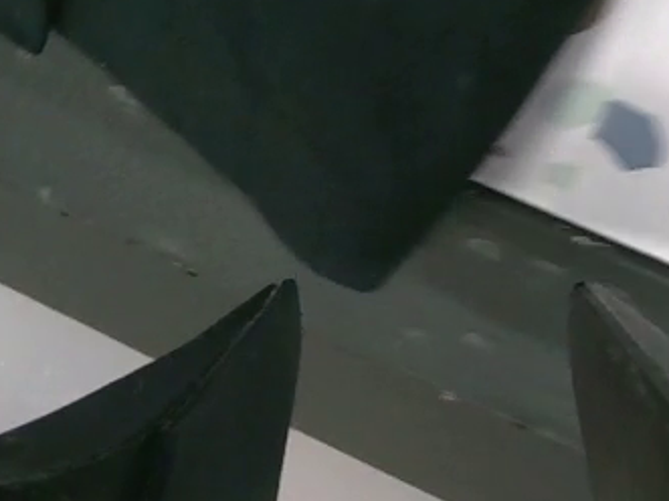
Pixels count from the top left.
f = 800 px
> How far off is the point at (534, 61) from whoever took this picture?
14.3 cm.
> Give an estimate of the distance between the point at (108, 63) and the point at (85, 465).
13.9 cm.
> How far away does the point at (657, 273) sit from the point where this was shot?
16.1 cm.
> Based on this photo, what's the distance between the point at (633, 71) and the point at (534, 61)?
1.8 cm.
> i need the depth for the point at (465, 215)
17.4 cm.
